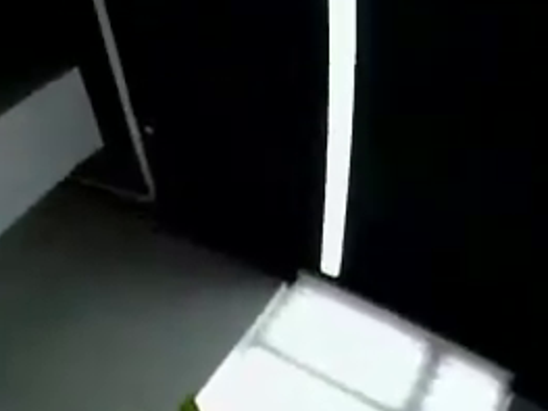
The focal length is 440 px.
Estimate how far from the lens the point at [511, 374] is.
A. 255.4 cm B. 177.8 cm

A.

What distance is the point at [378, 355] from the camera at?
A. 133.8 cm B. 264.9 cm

B.

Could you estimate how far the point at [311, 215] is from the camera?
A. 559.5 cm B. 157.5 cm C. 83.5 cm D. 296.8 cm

D.

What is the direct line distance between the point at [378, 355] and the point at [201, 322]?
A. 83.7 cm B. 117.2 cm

B.

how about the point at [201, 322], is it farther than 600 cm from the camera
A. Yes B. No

B.

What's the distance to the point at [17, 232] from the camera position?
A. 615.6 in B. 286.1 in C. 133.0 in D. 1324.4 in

C.

